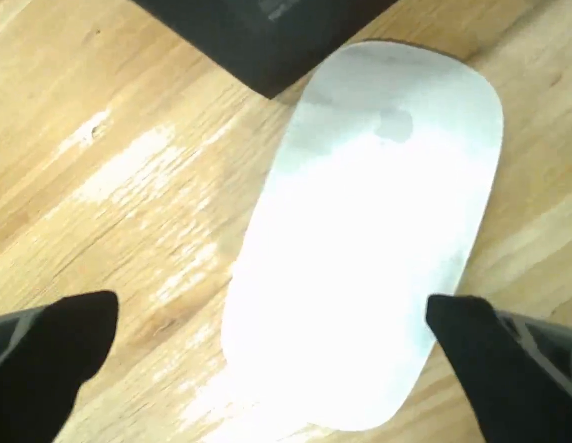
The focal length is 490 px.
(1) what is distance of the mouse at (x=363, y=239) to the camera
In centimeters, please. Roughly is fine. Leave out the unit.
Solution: 13
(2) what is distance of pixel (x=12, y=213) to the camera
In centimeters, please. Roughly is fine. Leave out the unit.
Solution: 18
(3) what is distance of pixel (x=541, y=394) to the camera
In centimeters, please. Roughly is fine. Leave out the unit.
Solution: 7
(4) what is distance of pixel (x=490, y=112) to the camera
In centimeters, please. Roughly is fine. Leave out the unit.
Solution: 13
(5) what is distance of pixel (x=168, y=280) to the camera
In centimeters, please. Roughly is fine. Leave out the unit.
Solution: 16
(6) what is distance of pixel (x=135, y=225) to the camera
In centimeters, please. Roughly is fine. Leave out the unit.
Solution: 17
